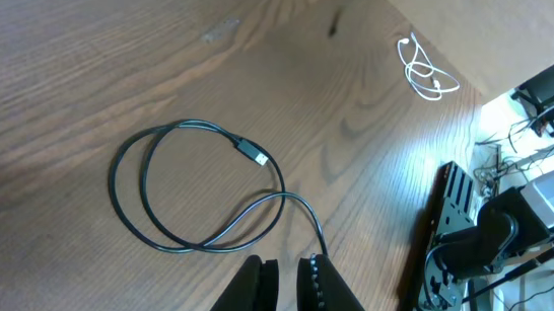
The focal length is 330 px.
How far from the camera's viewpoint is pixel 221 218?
359 millimetres

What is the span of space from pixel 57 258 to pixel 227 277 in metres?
0.149

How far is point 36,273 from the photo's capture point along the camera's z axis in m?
0.266

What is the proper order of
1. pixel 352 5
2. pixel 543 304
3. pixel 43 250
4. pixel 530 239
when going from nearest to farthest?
pixel 43 250
pixel 530 239
pixel 352 5
pixel 543 304

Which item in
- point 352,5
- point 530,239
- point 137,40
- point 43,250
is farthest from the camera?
point 352,5

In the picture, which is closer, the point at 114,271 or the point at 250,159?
the point at 114,271

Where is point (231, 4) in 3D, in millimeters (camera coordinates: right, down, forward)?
(-71, -239, 524)

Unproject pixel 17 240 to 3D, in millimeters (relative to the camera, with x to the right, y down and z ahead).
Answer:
(-209, 69, 271)

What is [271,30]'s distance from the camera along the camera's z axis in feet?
1.773

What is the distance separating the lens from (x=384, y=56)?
0.678 metres

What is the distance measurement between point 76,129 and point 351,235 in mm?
339

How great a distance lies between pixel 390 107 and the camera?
1.984ft

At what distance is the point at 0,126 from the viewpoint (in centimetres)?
30.1

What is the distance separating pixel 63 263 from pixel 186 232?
0.104 m

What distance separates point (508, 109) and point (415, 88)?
2.943 m

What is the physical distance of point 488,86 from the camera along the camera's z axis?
0.809 metres

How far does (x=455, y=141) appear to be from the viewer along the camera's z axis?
0.661 meters

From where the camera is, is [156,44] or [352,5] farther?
[352,5]

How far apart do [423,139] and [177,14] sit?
0.470 metres

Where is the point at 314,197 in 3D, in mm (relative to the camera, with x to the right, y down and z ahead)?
(49, 54, 430)

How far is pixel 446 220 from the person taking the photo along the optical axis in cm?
50.0

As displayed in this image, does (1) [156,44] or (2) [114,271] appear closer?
(2) [114,271]

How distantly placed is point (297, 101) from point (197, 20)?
0.602ft
